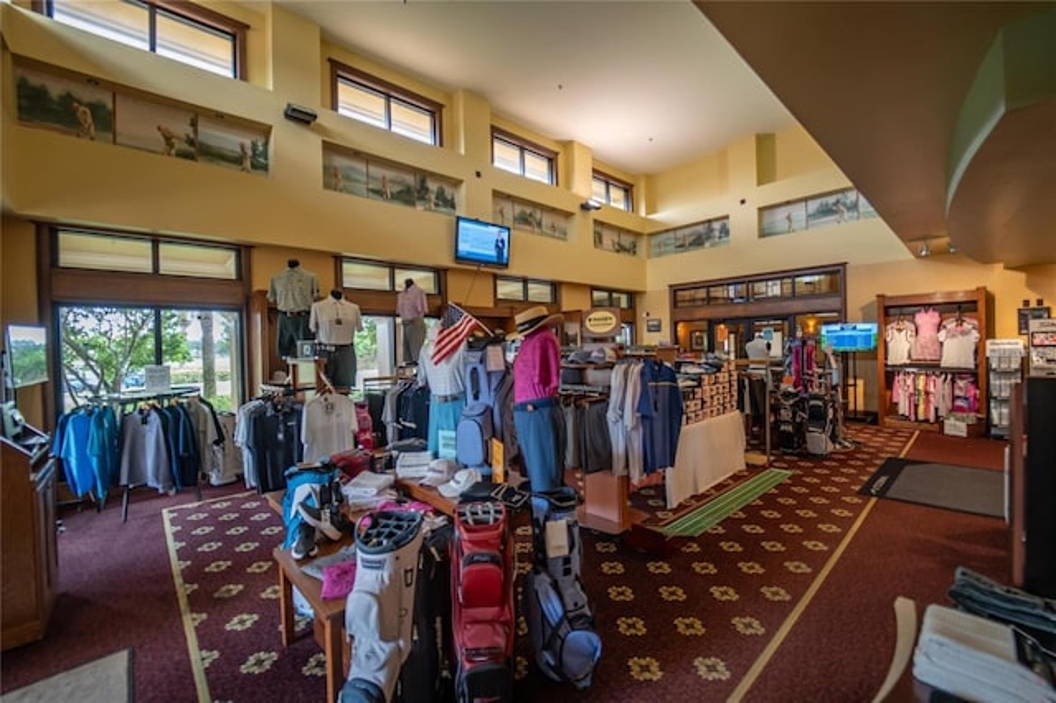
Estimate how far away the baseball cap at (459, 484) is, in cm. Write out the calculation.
Endpoints: (443, 496), (478, 470)
Physical size: about 23.5 cm
Apparent size = sqrt((478 - 443)^2 + (496 - 470)^2) = 44 px
Focal length: about 440 px
Depth = focal length * physical size / apparent size = 440 * 23.5 / 44 = 235.0 cm
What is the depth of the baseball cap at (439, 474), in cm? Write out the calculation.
Endpoints: (419, 482), (459, 468)
Physical size: about 24.7 cm
Apparent size = sqrt((459 - 419)^2 + (482 - 468)^2) = 42 px
Depth = focal length * physical size / apparent size = 440 * 24.7 / 42 = 258.8 cm
